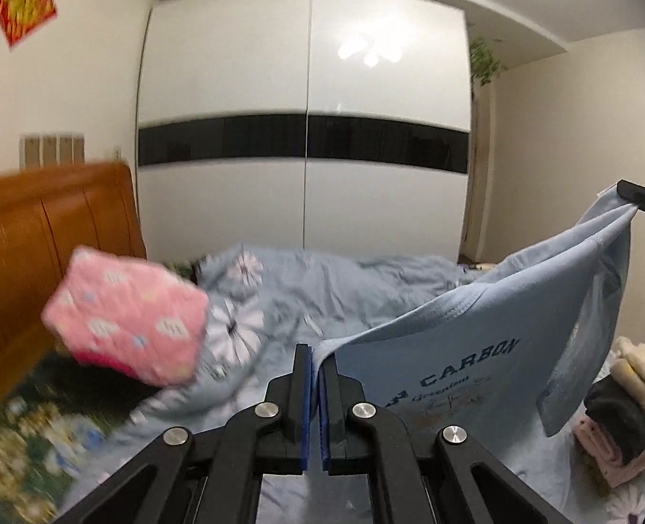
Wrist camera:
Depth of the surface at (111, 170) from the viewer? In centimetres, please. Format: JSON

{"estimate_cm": 116.5}

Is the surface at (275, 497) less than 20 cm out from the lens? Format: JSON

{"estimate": false}

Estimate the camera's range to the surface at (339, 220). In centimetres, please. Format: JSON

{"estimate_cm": 176.4}

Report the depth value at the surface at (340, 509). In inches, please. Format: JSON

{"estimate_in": 14.5}

